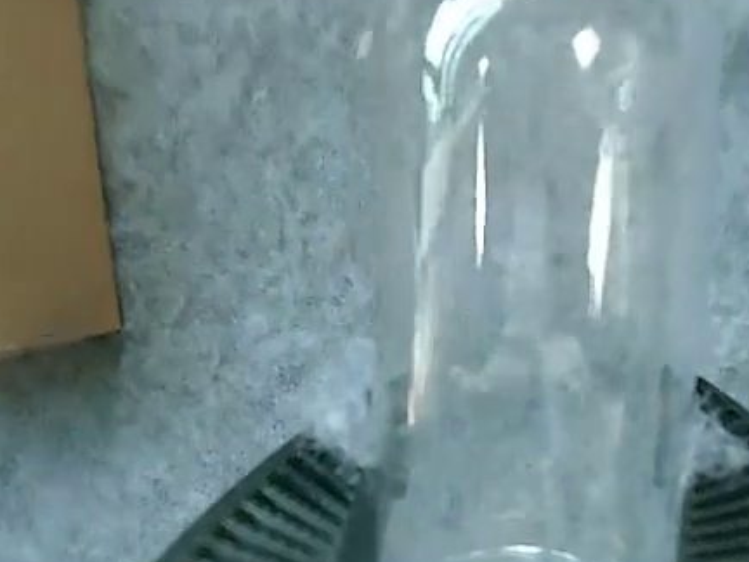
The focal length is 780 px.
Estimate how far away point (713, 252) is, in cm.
15.7
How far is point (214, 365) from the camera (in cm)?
19.1
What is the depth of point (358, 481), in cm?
10.3
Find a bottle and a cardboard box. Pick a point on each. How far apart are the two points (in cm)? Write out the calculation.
Bottle: pixel (541, 63), depth ≈ 15.4 cm
Cardboard box: pixel (13, 250), depth ≈ 16.5 cm
Offset in the image plane ≈ 11.6 cm
Depth offset = 16.5 - 15.4 = 1.1 cm
Distance = √(offset in the image plane² + depth offset²) = √(11.6² + 1.1²) = 11.7 cm
